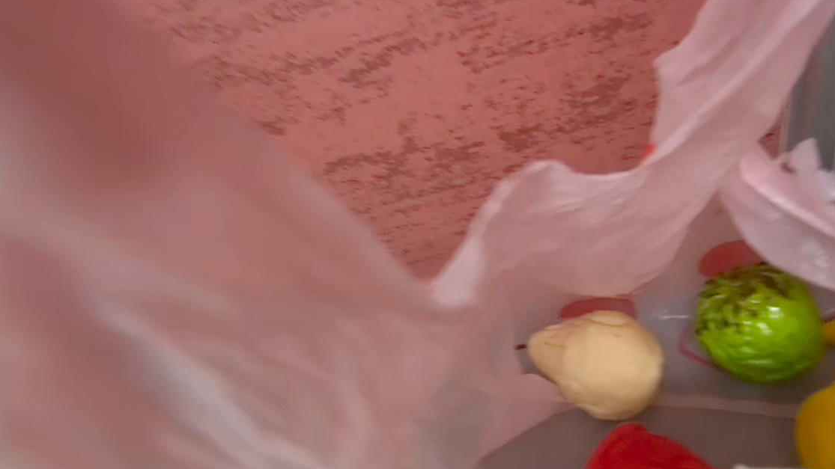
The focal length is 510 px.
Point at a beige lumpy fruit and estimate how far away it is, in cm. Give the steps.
Location: (595, 354)
Edges: (564, 396), (637, 323)
Size in pixels = √((637 - 564)² + (396 - 323)²) = 103 px
Real size ≈ 6.6 cm
Depth = focal length · real size / size in pixels = 510 · 6.6 / 103 = 32.7 cm
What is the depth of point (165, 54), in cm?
37.6
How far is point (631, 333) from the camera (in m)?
0.324
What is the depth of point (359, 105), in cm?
41.0
